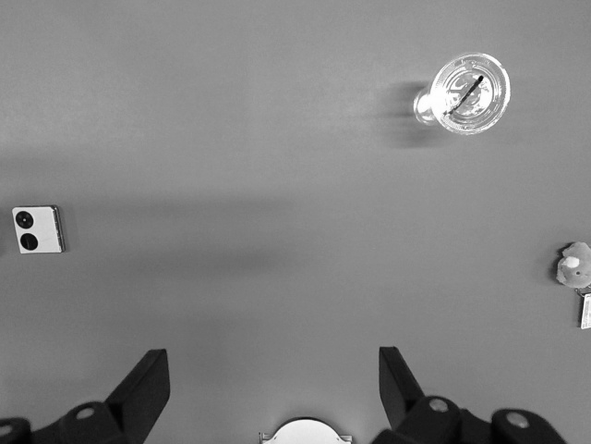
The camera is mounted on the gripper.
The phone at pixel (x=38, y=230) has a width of 8 centimetres.
